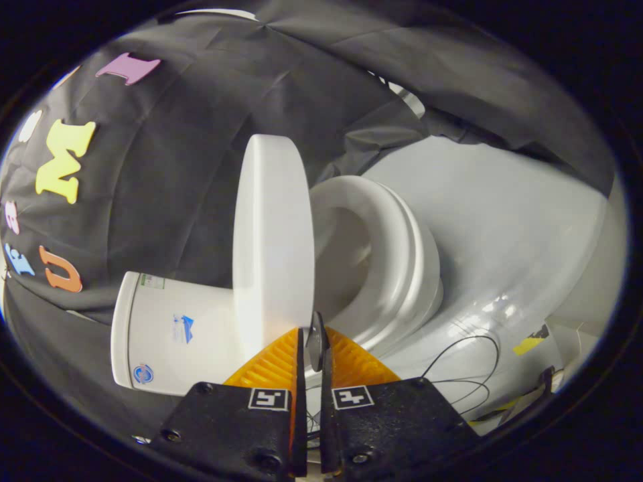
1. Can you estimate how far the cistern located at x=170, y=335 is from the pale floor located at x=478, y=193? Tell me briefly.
0.965 meters or so.
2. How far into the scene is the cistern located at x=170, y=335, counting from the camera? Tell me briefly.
Looks like 0.342 meters.
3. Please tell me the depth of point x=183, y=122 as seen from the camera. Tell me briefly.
Point x=183, y=122 sits about 0.570 meters away.
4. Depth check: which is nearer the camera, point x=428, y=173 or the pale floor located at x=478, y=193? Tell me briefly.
the pale floor located at x=478, y=193
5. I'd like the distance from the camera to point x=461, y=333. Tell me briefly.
Approximately 0.436 meters.
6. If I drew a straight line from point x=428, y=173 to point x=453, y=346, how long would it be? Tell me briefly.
Roughly 0.690 meters.
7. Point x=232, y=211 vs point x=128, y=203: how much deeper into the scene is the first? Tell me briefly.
0.343 meters farther.
